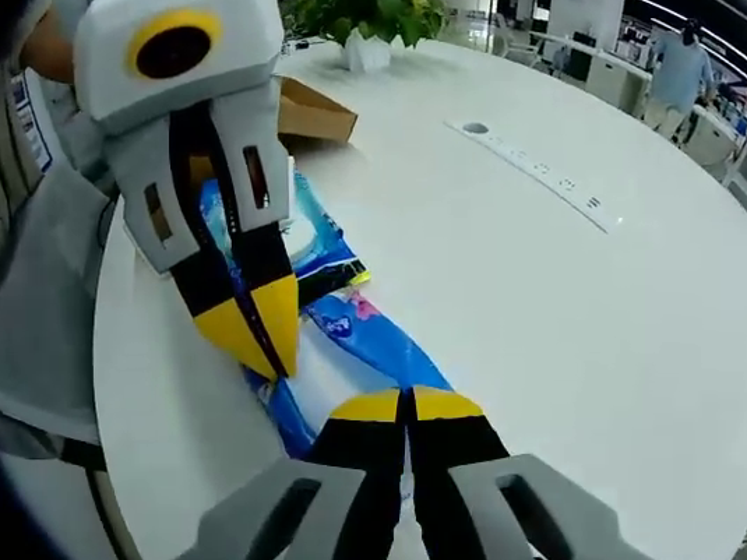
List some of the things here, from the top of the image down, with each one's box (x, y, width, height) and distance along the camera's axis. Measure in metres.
cardboard box: [278, 77, 79, 65], 0.289 m
white power strip: [445, 121, 176, 112], 0.304 m

